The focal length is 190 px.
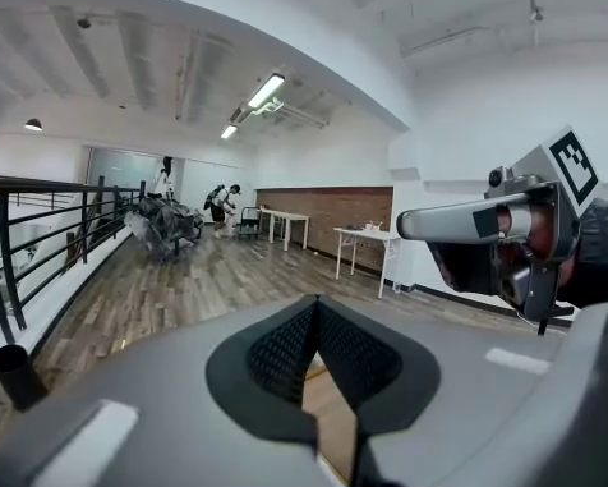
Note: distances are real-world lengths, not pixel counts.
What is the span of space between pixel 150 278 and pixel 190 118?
5017 millimetres

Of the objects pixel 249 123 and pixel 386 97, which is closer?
pixel 386 97

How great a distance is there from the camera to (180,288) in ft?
6.491

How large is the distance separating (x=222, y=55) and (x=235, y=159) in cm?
344.5

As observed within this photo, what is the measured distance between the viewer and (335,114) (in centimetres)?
327.1

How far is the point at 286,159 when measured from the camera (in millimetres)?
4750

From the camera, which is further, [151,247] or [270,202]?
[270,202]

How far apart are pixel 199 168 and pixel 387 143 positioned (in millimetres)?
5129

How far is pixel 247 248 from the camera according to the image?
13.047 ft

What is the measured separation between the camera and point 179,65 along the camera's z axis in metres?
2.305

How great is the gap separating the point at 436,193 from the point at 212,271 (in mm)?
3140

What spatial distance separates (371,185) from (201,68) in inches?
150.50

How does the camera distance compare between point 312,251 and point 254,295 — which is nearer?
point 254,295

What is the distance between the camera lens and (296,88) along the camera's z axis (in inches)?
109.83

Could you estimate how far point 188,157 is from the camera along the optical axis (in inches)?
190.56

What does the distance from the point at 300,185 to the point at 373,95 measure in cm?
300.3

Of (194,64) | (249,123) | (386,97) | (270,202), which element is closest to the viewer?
(386,97)

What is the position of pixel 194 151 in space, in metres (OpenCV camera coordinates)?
(-3.292, -2.583, 4.857)

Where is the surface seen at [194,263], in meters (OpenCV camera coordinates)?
(-1.630, 0.351, 2.745)

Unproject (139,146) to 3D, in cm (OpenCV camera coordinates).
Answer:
(-470.0, -246.8, 405.2)

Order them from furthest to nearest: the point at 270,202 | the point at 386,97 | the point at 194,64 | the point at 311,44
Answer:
the point at 270,202
the point at 194,64
the point at 386,97
the point at 311,44

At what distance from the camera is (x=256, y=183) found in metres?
6.173

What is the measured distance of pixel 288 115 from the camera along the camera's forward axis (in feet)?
10.852
